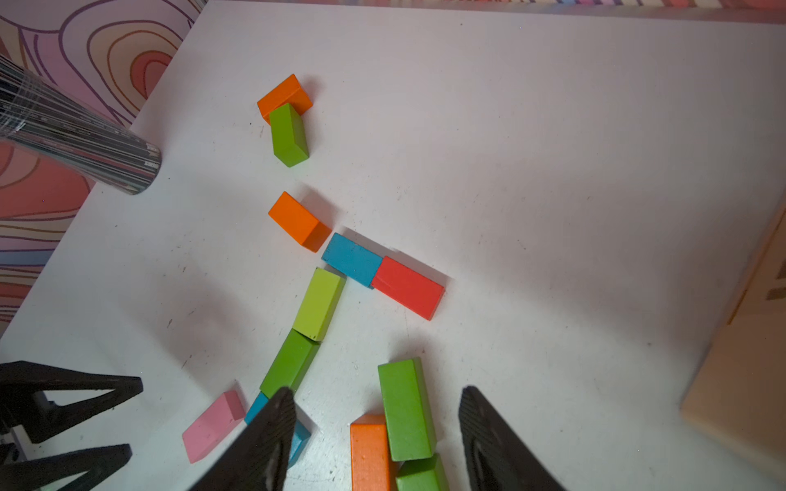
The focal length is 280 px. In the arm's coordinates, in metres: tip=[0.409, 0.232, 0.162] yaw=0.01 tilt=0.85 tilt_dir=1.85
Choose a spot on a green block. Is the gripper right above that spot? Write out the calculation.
Green block: pixel (405, 397)
Where the gripper would land: (434, 372)
Offset right in the picture ~ -0.019 m
Offset up in the picture ~ -0.015 m
Picture right, in the arm's axes = (cos(yaw), sin(yaw)) = (cos(0.01), sin(0.01)) = (1.000, 0.010)
Picture up, in the arm's axes = (-sin(yaw), cos(yaw)) = (-0.010, 1.000)
Move = offset right * picture right + offset up * picture up = -0.019 * (1.000, 0.010) + (-0.015) * (-0.010, 1.000) = (-0.019, -0.015) m
New position = tip + move = (0.409, 0.232) + (-0.019, -0.015) = (0.390, 0.217) m
Length of the move = sqrt((-0.019)**2 + (-0.015)**2) = 0.024 m
Lined up (within 0.02 m)? 0.024 >= 0.02, so no
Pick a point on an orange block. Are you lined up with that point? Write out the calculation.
Orange block: pixel (287, 212)
Where the gripper would land: (434, 372)
Offset right in the picture ~ -0.139 m
Offset up in the picture ~ 0.142 m
Picture right, in the arm's axes = (cos(yaw), sin(yaw)) = (cos(0.01), sin(0.01)) = (1.000, 0.010)
Picture up, in the arm's axes = (-sin(yaw), cos(yaw)) = (-0.010, 1.000)
Move = offset right * picture right + offset up * picture up = -0.139 * (1.000, 0.010) + 0.142 * (-0.010, 1.000) = (-0.140, 0.141) m
New position = tip + move = (0.409, 0.232) + (-0.140, 0.141) = (0.269, 0.373) m
Length of the move = sqrt((-0.140)**2 + 0.141**2) = 0.199 m
Lined up (within 0.02 m)? 0.199 >= 0.02, so no
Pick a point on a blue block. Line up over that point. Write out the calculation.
Blue block: pixel (350, 258)
Where the gripper would land: (434, 372)
Offset right in the picture ~ -0.073 m
Offset up in the picture ~ 0.095 m
Picture right, in the arm's axes = (cos(yaw), sin(yaw)) = (cos(0.01), sin(0.01)) = (1.000, 0.010)
Picture up, in the arm's axes = (-sin(yaw), cos(yaw)) = (-0.010, 1.000)
Move = offset right * picture right + offset up * picture up = -0.073 * (1.000, 0.010) + 0.095 * (-0.010, 1.000) = (-0.074, 0.094) m
New position = tip + move = (0.409, 0.232) + (-0.074, 0.094) = (0.335, 0.326) m
Length of the move = sqrt((-0.074)**2 + 0.094**2) = 0.120 m
Already lined up (within 0.02 m)? 0.120 >= 0.02, so no
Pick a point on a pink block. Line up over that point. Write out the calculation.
Pink block: pixel (208, 430)
Where the gripper would land: (434, 372)
Offset right in the picture ~ -0.216 m
Offset up in the picture ~ -0.052 m
Picture right, in the arm's axes = (cos(yaw), sin(yaw)) = (cos(0.01), sin(0.01)) = (1.000, 0.010)
Picture up, in the arm's axes = (-sin(yaw), cos(yaw)) = (-0.010, 1.000)
Move = offset right * picture right + offset up * picture up = -0.216 * (1.000, 0.010) + (-0.052) * (-0.010, 1.000) = (-0.215, -0.054) m
New position = tip + move = (0.409, 0.232) + (-0.215, -0.054) = (0.194, 0.178) m
Length of the move = sqrt((-0.215)**2 + (-0.054)**2) = 0.222 m
Already lined up (within 0.02 m)? 0.222 >= 0.02, so no
